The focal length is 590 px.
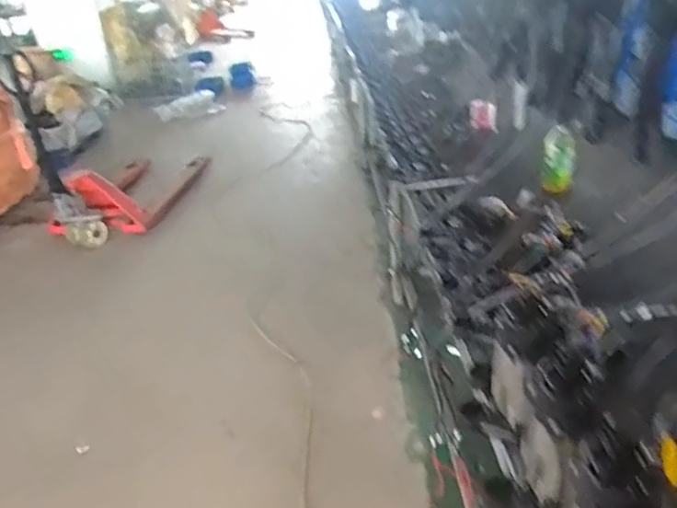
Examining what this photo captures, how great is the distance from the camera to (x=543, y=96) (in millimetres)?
1609

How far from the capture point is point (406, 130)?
2436 millimetres

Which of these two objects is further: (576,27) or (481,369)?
(576,27)

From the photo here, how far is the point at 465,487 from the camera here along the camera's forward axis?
59.21 inches

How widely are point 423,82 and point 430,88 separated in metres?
0.057

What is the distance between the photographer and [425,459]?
2.043 m

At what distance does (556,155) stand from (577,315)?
826 millimetres

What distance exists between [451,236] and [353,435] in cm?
101.8

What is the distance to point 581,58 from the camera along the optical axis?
4.196 feet

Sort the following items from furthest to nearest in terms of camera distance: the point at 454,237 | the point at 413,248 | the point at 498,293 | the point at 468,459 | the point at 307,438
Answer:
1. the point at 413,248
2. the point at 307,438
3. the point at 454,237
4. the point at 468,459
5. the point at 498,293

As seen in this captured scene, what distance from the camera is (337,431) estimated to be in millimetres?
2340

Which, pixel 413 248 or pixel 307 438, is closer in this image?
pixel 307 438

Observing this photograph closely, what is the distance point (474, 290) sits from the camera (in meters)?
1.326

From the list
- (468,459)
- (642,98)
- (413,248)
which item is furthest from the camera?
(413,248)

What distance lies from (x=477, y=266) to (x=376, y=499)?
117.0cm

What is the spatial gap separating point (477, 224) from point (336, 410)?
44.24 inches

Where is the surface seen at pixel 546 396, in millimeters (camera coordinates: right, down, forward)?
(287, 196, 812)

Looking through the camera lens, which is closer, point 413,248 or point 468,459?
point 468,459

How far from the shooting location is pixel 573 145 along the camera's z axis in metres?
1.802

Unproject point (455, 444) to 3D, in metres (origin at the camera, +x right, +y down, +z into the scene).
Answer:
(0.293, 0.476, 1.472)

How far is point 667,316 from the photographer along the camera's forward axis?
49.04 inches

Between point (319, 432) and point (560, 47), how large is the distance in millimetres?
1666

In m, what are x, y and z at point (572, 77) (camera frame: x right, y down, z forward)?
(0.525, -0.395, 1.322)
